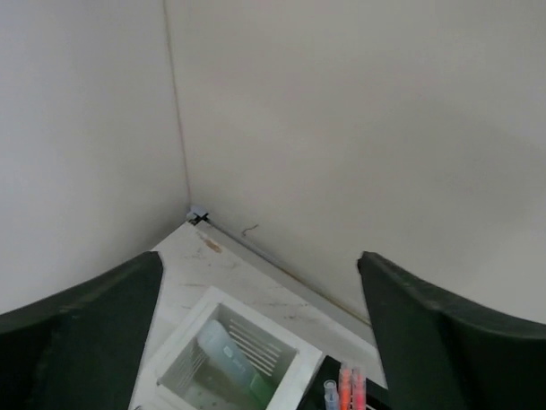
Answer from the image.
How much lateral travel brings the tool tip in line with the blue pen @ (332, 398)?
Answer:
right: 0.045 meters
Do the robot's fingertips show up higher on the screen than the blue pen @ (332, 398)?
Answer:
yes
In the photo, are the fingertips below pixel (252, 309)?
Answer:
no
